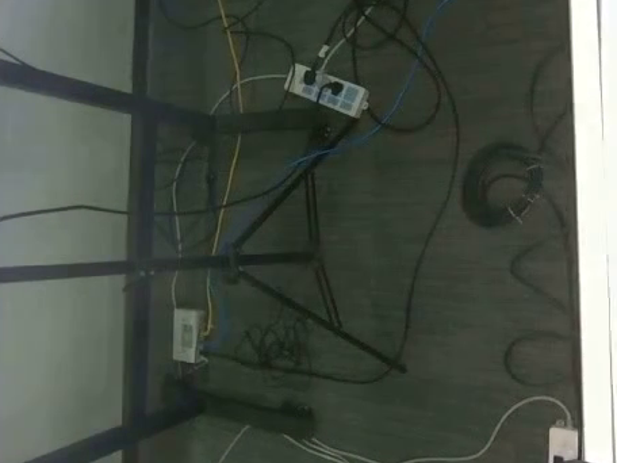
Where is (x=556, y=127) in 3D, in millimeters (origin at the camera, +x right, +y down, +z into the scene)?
(425, -177, 897)

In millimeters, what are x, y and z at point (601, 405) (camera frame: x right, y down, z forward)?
(158, 94, 283)

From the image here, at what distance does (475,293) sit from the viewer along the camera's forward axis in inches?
38.21

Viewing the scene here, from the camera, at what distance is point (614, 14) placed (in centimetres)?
26.4

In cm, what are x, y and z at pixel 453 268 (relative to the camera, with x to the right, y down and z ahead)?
(26.9, 6.9, 98.6)

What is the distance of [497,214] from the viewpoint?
94.0 cm

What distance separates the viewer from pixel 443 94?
979mm

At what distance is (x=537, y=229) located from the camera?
0.91 m

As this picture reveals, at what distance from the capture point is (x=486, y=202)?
3.114 feet

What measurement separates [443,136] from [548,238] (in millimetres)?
261

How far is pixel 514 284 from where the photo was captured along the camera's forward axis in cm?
93.4

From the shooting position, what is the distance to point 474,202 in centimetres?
95.7

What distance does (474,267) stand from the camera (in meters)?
0.97
